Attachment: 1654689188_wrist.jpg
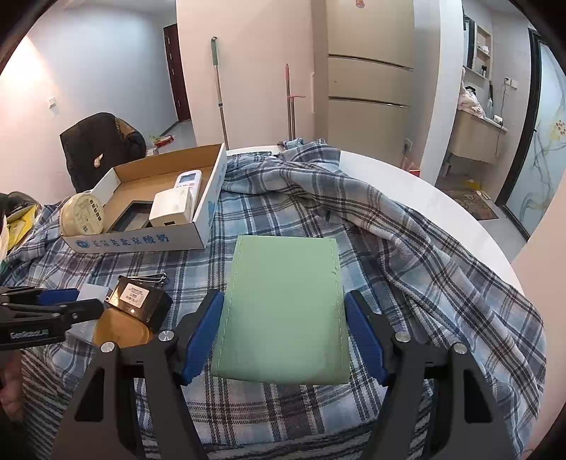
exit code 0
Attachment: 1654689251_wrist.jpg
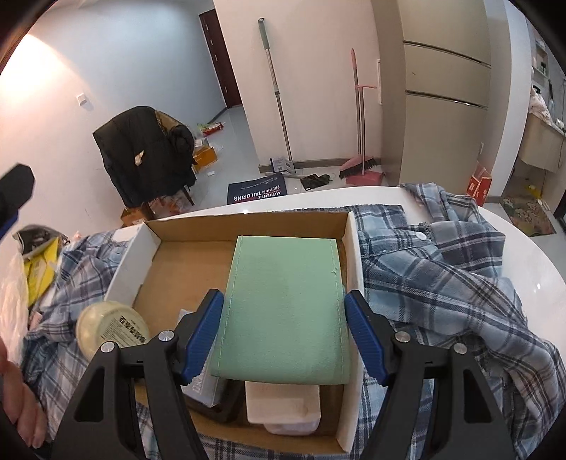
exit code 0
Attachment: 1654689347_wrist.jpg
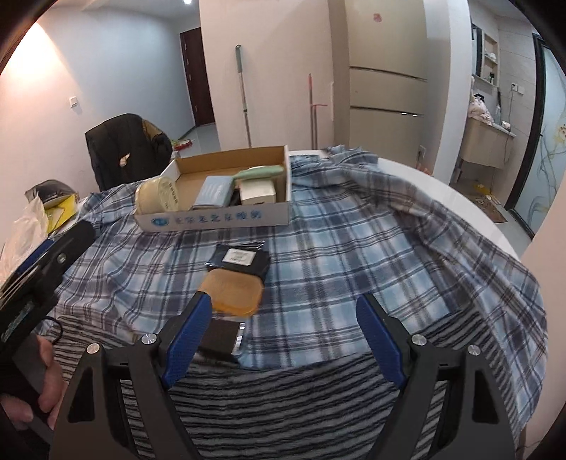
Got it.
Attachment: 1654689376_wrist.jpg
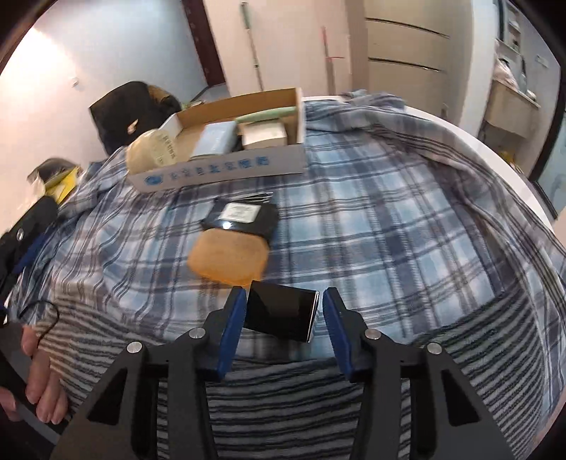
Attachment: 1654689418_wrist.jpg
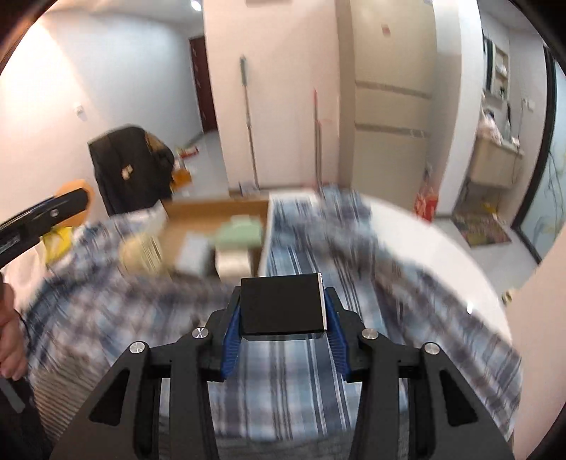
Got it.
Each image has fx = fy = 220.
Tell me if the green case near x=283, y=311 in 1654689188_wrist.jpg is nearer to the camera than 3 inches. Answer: No
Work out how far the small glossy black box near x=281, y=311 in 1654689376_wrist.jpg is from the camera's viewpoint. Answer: 4 inches
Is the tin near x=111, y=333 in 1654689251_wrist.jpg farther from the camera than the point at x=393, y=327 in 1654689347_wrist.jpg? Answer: Yes
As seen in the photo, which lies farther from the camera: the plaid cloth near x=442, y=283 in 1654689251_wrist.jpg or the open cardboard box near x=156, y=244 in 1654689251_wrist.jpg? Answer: The open cardboard box
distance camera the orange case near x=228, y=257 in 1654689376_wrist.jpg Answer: 6 inches
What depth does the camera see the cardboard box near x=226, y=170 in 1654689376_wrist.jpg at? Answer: 9 inches
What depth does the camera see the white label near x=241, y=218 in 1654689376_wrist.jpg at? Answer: 7 inches
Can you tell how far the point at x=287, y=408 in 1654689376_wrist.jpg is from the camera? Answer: 4 inches
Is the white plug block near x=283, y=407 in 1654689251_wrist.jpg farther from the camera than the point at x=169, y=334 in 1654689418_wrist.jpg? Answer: No
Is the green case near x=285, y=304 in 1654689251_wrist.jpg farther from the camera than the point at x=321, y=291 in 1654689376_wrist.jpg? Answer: No
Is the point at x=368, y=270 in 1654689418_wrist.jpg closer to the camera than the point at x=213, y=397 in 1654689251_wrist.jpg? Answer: No
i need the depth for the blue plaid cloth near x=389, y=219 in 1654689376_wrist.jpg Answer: 7 inches
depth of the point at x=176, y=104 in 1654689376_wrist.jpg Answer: 44 inches
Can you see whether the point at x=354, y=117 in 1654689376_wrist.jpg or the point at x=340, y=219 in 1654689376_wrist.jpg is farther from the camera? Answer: The point at x=354, y=117 in 1654689376_wrist.jpg
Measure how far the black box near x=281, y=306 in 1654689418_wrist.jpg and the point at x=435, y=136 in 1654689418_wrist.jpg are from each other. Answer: 70 inches
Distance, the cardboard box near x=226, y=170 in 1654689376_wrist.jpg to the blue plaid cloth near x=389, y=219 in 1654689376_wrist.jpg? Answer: 7 inches
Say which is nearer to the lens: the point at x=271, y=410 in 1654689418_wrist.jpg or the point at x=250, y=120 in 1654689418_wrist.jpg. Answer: The point at x=271, y=410 in 1654689418_wrist.jpg
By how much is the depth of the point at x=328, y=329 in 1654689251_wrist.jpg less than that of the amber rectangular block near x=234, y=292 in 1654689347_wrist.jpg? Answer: 4 inches
